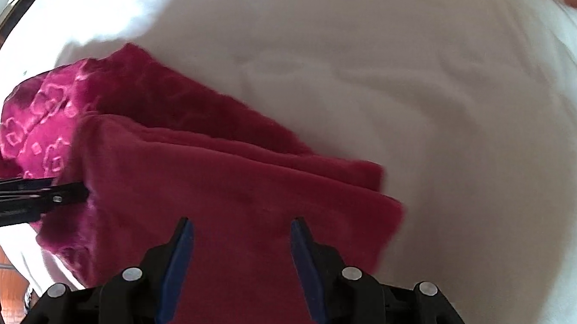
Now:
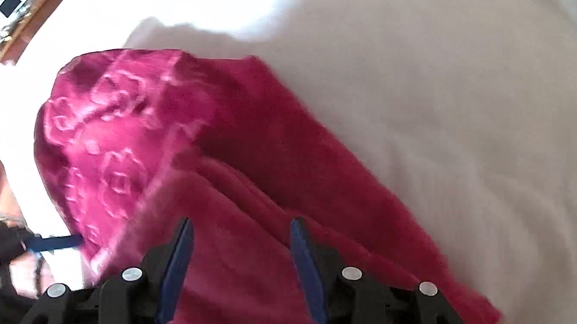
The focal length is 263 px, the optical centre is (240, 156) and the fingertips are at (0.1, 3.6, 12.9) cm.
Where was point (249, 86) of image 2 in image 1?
[126, 62]
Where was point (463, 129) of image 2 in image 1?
[301, 41]
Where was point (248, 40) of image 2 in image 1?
[134, 37]
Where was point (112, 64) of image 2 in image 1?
[43, 82]
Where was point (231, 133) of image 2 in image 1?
[117, 96]
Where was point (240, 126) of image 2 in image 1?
[123, 89]
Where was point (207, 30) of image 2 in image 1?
[108, 40]
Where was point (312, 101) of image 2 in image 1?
[176, 62]
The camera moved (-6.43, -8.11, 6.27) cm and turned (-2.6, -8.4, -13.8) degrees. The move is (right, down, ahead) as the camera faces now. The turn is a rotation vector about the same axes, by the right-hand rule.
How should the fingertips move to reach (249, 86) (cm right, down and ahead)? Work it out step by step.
Same point in image 1: (126, 62)
Lens distortion: too large to triangulate
Depth by eye ≈ 20.5 cm
Right of the camera ≈ 0.8 cm
Down from the camera ≈ -5.7 cm
Offset = (right, down, depth) - fingertips = (0.8, -5.7, 20.5) - (0.1, 3.6, 12.9) = (0.7, -9.3, 7.6) cm
Is that point where the fingertips would close? no
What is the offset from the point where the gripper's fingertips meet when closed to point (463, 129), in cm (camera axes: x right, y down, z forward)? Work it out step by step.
Same point in image 1: (301, 41)
Lens distortion: too large to triangulate
Depth by eye ≈ 15.9 cm
Right of the camera ≈ 18.7 cm
Down from the camera ≈ -2.3 cm
Offset = (right, down, depth) - fingertips = (18.7, -2.3, 15.9) - (0.1, 3.6, 12.9) = (18.6, -5.9, 3.0) cm
Is that point where the fingertips would close? no
